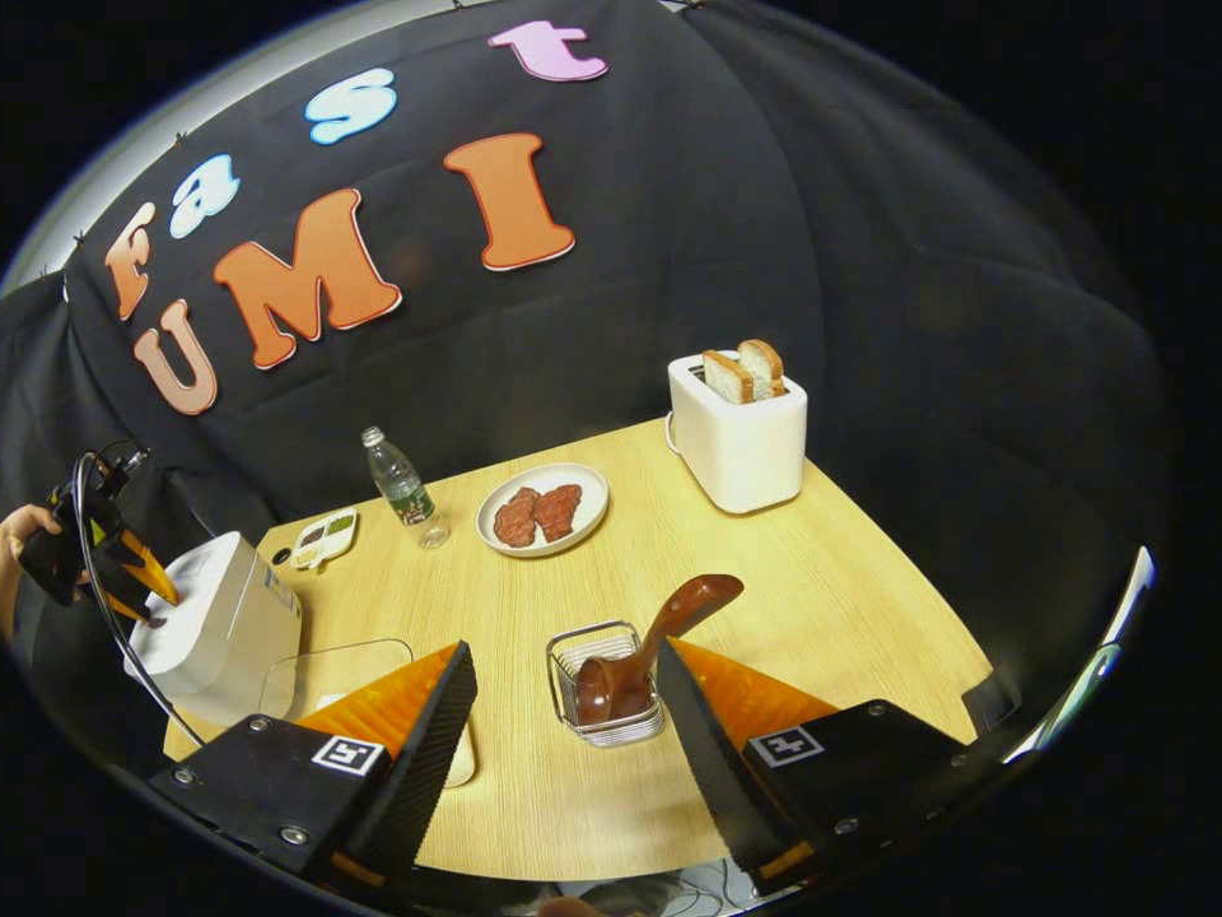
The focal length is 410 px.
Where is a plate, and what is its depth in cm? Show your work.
Position in the image: (568, 473)
Edges: (477, 533), (608, 489)
Size in pixels = √((608 − 477)² + (533 − 489)²) = 138 px
True size ≈ 20.5 cm
Distance = focal length × true size / size in pixels = 410 × 20.5 / 138 = 60.9 cm
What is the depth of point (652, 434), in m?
0.712
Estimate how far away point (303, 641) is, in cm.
47.5
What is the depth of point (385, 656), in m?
0.423
